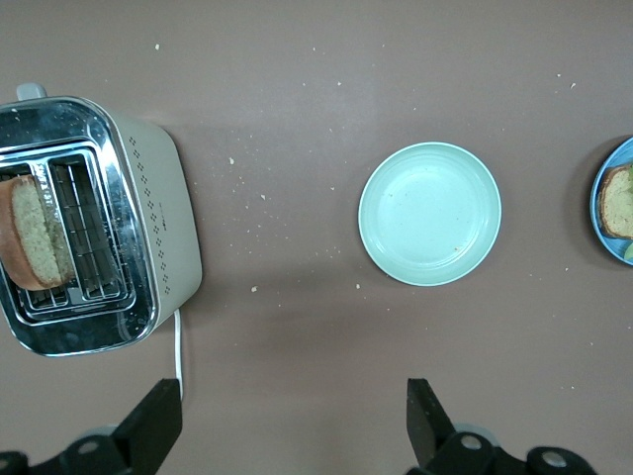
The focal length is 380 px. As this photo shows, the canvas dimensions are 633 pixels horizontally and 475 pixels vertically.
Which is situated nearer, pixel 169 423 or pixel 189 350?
pixel 169 423

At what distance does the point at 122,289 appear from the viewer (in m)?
0.374

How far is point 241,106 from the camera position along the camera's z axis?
523 mm

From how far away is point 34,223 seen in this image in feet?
1.125

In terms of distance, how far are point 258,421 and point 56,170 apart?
1.461 ft

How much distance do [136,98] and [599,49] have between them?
635 millimetres

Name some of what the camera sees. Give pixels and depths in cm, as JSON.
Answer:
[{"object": "toast", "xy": [618, 202], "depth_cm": 52.7}, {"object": "toaster", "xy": [158, 208], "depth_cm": 41.5}]

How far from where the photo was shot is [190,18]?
1.655ft

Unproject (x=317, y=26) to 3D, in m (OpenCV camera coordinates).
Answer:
(-0.002, -0.288, 0.509)

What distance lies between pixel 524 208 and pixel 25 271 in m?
0.599

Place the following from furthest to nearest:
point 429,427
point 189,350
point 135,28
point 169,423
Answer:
1. point 189,350
2. point 135,28
3. point 169,423
4. point 429,427

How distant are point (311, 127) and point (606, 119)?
1.364ft

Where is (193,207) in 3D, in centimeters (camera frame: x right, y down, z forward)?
(-17.8, -4.9, 54.1)

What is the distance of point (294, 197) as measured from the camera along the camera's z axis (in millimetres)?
543

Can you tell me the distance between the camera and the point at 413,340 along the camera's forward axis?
579mm

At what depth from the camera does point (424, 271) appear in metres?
0.552

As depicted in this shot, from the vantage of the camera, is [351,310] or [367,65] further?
[351,310]

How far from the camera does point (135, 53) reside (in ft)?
1.671
